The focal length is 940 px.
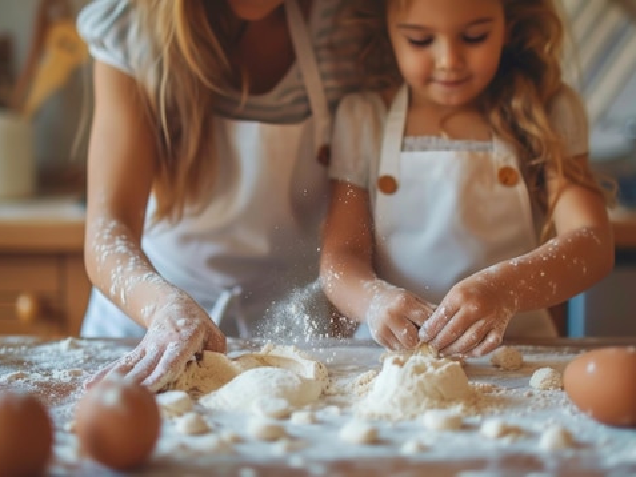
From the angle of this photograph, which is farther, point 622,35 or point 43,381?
point 622,35

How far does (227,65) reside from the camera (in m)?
1.09

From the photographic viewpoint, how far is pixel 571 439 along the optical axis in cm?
63

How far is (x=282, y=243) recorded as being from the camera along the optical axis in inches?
43.3

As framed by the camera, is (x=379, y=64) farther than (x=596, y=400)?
Yes

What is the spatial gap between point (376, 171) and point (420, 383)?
421 millimetres

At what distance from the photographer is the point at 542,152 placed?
1.06m

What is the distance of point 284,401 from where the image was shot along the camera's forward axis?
0.71 m

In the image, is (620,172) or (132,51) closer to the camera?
(132,51)

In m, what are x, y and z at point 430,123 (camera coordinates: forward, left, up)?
(1.11, -0.13, 0.14)

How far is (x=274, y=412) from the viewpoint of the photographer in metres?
0.70

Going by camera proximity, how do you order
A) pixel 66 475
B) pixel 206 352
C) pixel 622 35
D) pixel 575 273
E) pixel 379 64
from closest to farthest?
pixel 66 475 < pixel 206 352 < pixel 575 273 < pixel 379 64 < pixel 622 35

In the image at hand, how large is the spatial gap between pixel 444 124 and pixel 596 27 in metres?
0.91

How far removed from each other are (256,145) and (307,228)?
12 centimetres

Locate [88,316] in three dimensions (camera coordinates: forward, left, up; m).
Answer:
(1.28, 0.31, -0.11)

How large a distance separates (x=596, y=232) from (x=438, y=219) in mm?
178

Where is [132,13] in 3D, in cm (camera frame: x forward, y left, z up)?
(107, 21, 26)

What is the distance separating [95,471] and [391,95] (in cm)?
67

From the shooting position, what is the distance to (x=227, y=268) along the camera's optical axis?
3.76ft

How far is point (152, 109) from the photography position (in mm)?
1064

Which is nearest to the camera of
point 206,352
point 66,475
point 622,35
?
point 66,475

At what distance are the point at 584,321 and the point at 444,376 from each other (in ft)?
2.58

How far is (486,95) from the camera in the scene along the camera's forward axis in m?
1.12
